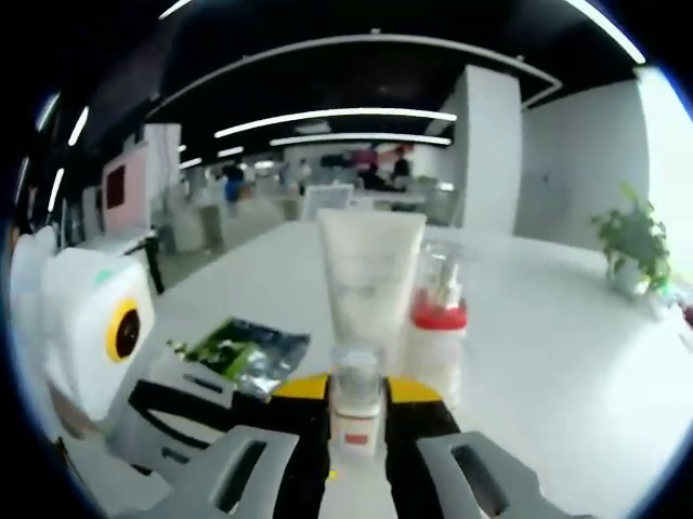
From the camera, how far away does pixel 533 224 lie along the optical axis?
2572 millimetres

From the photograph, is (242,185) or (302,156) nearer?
(242,185)

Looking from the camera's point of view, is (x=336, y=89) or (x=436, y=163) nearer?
(x=336, y=89)

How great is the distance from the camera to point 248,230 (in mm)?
2442

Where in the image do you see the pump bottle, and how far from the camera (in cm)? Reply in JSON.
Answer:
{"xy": [437, 325], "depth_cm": 13.5}

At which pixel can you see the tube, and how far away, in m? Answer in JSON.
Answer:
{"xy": [368, 277], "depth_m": 0.131}

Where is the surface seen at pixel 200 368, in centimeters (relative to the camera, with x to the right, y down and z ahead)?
(-10.3, 6.3, 11.2)

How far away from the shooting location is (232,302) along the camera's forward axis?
1.251 feet

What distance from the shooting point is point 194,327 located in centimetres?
30.0

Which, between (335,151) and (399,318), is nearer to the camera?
(399,318)

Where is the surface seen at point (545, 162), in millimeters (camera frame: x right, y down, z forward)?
(2576, -1505, 2171)

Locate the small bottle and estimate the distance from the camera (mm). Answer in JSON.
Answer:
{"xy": [354, 399], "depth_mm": 98}

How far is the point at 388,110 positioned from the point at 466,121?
5.024 ft

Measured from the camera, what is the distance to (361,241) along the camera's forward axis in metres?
0.127

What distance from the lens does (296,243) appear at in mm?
717

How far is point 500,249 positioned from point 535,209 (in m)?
2.794

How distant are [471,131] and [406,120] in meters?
1.562

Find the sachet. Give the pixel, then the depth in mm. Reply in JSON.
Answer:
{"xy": [239, 350], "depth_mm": 261}

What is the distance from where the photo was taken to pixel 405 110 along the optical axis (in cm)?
314.2

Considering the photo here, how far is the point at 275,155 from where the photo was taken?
11.141 feet

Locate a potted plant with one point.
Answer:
(630, 239)

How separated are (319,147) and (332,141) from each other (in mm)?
251
